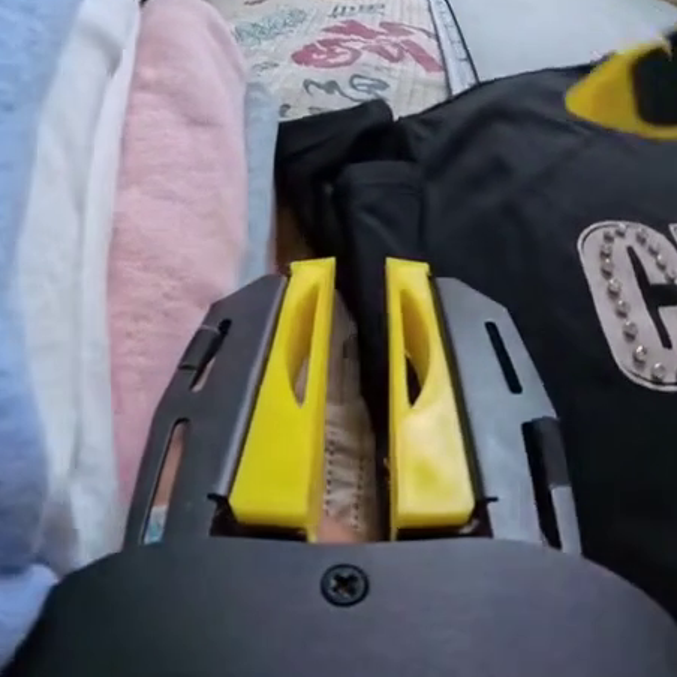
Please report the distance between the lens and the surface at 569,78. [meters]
Maybe 0.306 m.
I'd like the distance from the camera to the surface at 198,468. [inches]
Looks like 2.8 in.
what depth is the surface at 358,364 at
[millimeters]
The depth is 212 mm.
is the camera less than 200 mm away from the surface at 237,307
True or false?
true
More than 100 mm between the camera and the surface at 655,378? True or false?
true
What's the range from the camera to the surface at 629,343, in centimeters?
17.8 cm, roughly.
